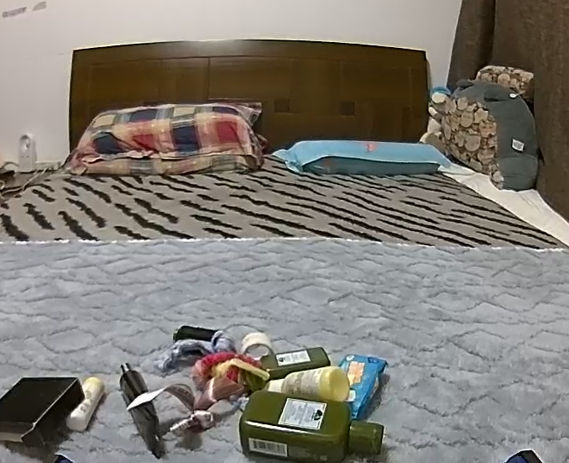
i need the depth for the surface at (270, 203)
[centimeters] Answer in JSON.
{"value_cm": 125.3}
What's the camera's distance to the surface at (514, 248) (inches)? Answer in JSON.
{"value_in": 36.9}
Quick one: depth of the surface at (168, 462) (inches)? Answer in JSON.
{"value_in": 13.8}
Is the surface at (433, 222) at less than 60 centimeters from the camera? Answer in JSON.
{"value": false}
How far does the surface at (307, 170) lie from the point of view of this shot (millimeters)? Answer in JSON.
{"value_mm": 1701}
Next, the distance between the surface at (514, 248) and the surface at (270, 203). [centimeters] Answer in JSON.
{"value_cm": 58.1}
